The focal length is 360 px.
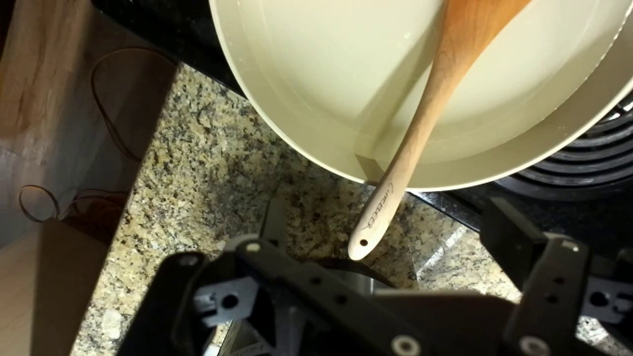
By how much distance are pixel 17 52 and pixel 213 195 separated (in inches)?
54.38

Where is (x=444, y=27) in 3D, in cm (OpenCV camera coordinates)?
(8.7, -10.5, 25.2)

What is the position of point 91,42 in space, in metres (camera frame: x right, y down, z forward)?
(-0.795, -0.478, 1.268)

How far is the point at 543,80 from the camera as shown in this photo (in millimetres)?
275

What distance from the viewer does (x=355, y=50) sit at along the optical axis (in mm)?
284

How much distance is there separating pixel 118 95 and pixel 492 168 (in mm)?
1412

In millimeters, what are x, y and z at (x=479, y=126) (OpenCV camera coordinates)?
(129, -42, 292)

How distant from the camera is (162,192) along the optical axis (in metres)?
0.45

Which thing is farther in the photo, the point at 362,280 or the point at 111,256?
the point at 111,256

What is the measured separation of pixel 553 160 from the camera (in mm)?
311

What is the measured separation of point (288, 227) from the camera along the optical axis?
451mm

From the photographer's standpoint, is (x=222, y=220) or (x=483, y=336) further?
(x=222, y=220)

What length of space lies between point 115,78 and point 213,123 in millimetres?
1143

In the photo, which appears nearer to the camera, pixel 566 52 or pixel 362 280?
pixel 566 52

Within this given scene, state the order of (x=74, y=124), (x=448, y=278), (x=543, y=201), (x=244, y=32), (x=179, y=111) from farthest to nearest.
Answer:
(x=74, y=124), (x=448, y=278), (x=179, y=111), (x=543, y=201), (x=244, y=32)

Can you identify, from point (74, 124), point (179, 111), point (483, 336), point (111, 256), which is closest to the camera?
point (483, 336)

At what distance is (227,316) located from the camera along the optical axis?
4.54 inches

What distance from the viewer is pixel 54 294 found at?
1244 mm

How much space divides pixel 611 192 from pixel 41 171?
1.85 metres

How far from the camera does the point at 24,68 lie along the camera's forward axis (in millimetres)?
1336

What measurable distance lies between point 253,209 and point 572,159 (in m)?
0.33

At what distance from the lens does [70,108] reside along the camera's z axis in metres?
1.39

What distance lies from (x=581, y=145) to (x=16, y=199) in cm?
201.3
